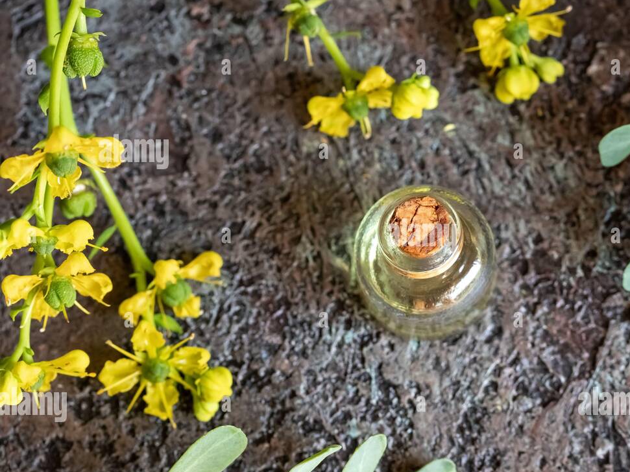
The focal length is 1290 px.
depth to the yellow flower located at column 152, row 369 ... 223 millimeters.
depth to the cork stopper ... 209 millimeters.
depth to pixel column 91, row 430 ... 236 millimeters.
